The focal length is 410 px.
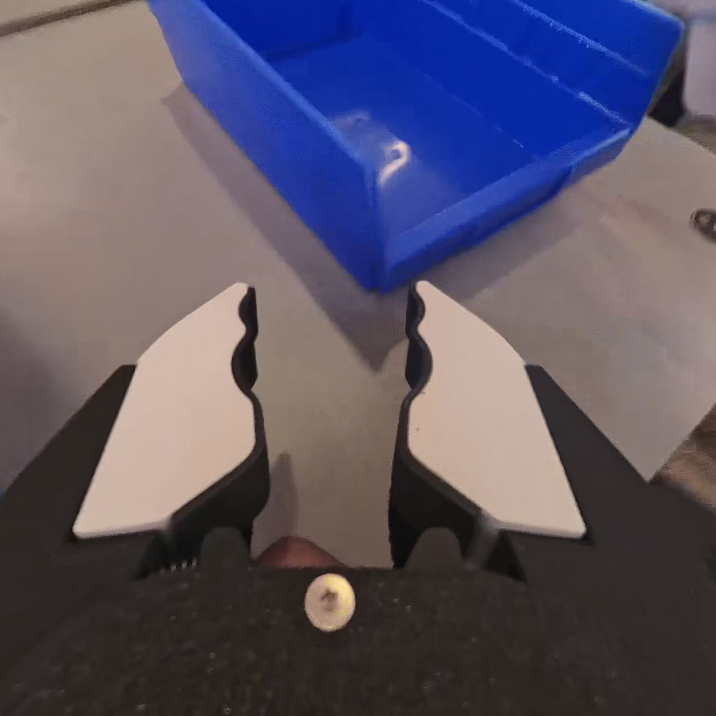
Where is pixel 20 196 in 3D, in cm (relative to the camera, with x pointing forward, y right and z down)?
(25.5, -22.9, -11.0)

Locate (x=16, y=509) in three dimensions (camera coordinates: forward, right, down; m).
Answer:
(0.063, -0.053, 0.023)

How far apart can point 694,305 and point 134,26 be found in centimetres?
51.4

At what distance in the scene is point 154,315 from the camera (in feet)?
0.747

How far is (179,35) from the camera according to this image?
0.809 ft

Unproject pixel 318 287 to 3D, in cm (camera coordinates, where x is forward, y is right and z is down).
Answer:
(24.4, -2.5, -4.5)

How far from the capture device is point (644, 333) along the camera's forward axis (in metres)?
0.249

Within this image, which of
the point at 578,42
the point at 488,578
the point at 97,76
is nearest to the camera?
the point at 488,578

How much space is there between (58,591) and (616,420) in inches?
9.53

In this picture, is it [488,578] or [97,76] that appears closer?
[488,578]

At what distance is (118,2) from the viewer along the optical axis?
364 millimetres

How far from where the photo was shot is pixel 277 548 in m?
0.183

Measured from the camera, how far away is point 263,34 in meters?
0.328

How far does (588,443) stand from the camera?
0.256ft

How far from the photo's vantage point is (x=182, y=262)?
24.4 centimetres

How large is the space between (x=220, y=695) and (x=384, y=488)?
0.160m

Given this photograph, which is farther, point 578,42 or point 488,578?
point 578,42

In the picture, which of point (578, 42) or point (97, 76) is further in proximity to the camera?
point (97, 76)

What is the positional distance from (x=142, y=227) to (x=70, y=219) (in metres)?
0.048

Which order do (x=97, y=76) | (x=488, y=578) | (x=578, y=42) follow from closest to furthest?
(x=488, y=578) < (x=578, y=42) < (x=97, y=76)

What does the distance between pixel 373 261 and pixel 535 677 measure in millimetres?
175

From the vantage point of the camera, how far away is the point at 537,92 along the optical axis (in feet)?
0.923

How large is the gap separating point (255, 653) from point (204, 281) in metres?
0.224
